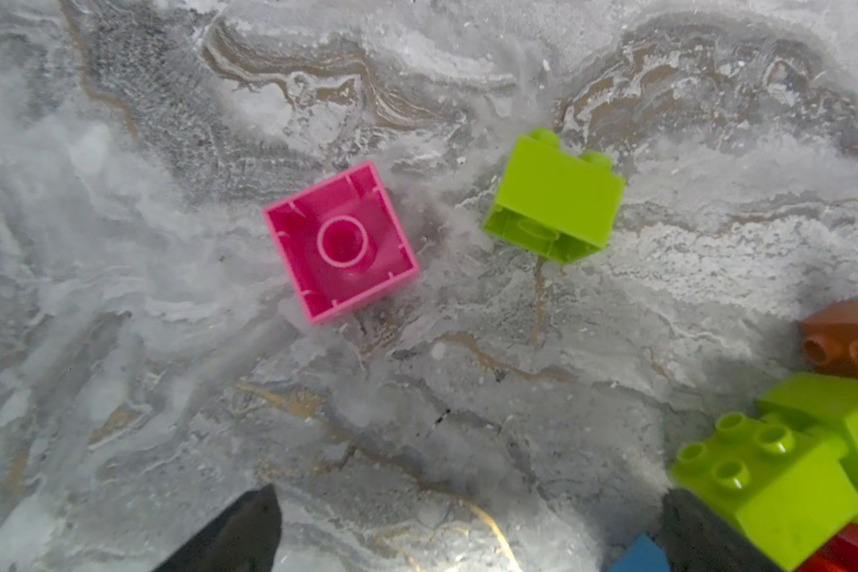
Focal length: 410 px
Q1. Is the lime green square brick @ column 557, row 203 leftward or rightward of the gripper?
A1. Right

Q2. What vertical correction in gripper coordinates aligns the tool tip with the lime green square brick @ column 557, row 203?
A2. Up by 0.057 metres

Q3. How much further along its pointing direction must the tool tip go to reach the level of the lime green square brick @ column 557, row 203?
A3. 0.042 metres

